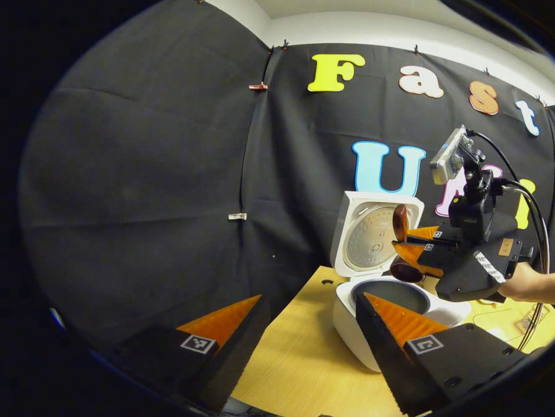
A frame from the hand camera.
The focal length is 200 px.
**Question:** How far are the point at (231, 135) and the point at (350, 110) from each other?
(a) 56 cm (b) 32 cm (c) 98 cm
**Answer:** a

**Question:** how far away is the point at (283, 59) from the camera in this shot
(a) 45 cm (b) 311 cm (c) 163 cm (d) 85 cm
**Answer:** d

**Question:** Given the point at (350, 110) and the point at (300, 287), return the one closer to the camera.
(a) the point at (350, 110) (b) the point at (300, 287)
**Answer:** a

